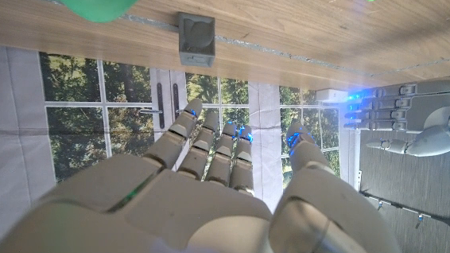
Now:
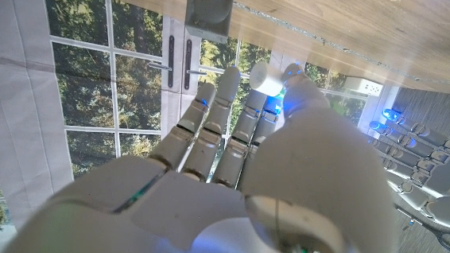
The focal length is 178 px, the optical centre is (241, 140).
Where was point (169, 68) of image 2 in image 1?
[159, 111]
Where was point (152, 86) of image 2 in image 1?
[144, 130]
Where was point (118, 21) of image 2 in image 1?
[109, 79]
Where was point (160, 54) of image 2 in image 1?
[150, 100]
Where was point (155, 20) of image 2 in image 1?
[143, 72]
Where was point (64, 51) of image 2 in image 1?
[57, 113]
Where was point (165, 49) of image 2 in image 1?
[154, 95]
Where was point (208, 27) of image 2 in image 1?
[198, 51]
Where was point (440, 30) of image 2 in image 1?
[371, 19]
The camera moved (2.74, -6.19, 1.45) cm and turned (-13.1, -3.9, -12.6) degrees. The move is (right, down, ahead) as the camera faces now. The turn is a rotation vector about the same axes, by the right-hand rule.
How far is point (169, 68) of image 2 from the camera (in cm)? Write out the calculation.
Match in image 1: (159, 111)
Lens distortion: small, but non-square pixels can throw off triangulation
Depth by eye ≈ 49.7 cm
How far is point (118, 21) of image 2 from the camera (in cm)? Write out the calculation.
Match in image 1: (109, 79)
Lens distortion: small, but non-square pixels can throw off triangulation
Depth by eye ≈ 42.7 cm
